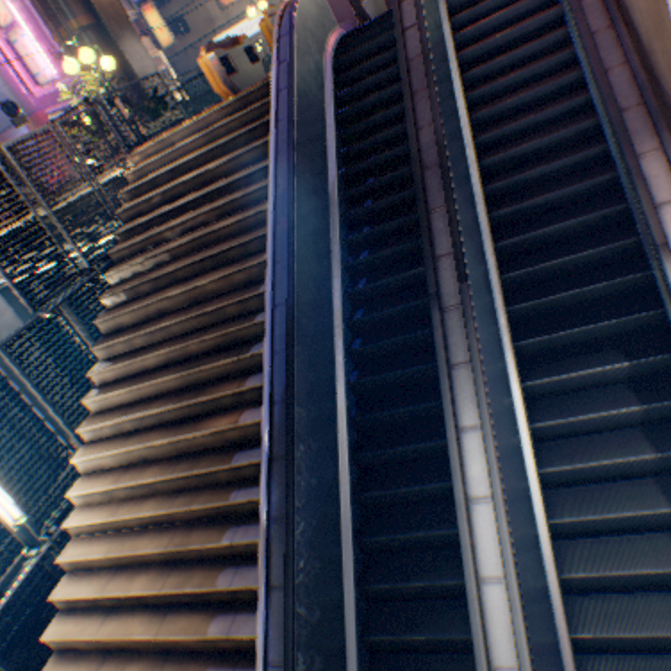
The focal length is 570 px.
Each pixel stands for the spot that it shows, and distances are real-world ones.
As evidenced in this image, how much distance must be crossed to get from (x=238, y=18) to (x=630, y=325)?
54949 millimetres

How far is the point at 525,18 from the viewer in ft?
23.7

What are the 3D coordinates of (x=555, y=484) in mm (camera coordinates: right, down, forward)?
(2056, 1349, 5443)

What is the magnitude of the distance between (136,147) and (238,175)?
152 inches

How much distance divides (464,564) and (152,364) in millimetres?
5574

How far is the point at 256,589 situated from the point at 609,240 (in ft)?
17.0

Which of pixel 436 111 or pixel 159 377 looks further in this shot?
pixel 159 377

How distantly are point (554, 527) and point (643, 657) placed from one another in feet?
3.57

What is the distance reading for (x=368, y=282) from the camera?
23.7 ft

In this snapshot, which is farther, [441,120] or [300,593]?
[441,120]

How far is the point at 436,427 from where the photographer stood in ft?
20.4

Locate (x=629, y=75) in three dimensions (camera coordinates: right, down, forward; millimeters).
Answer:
(2833, -2509, 5173)

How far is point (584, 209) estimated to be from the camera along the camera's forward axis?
6.02 meters

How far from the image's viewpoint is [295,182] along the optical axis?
6936 millimetres

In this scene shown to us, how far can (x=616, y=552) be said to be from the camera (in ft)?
16.4

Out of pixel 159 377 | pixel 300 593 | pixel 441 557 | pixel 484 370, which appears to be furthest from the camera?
pixel 159 377

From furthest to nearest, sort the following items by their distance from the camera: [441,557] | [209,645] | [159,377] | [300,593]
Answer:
[159,377] > [209,645] > [441,557] > [300,593]

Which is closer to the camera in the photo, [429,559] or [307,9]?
[429,559]

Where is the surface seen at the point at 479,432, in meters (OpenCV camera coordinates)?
(1.20, 0.78, 4.82)

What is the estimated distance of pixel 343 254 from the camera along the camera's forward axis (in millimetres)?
7615

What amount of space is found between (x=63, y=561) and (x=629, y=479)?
7016 millimetres

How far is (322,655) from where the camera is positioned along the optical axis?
5372mm

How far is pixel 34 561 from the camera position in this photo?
7.89 metres
